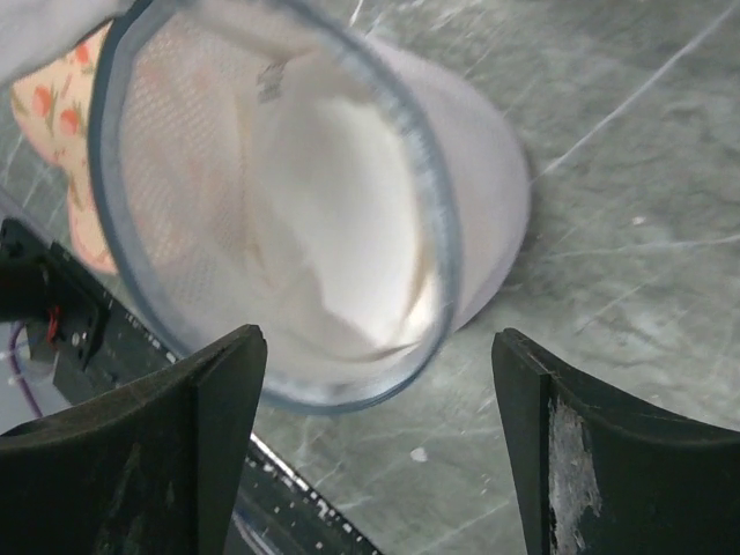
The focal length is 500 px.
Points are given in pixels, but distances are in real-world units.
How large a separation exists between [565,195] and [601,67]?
65 millimetres

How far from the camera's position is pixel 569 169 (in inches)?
9.95

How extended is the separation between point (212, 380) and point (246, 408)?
0.092 ft

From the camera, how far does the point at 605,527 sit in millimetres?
68

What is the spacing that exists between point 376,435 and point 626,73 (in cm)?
24.8

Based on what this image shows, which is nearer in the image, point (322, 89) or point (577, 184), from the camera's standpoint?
point (322, 89)

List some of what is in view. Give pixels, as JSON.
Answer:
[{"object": "bra", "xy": [355, 220]}]

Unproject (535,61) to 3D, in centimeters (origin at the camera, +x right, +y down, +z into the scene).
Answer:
(8.8, -11.4, 26.0)

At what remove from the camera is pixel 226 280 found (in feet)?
0.742

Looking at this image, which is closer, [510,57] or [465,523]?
[510,57]

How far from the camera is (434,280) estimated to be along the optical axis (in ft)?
0.514

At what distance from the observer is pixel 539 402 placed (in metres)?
0.099

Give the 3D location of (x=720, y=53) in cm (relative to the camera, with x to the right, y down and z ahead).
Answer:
(15.9, -10.1, 21.6)

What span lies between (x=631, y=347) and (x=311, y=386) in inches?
6.26

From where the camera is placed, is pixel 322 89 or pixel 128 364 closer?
pixel 322 89

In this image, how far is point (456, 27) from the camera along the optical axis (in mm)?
284

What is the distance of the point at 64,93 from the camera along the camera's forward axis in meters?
0.440

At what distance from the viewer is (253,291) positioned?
8.71 inches
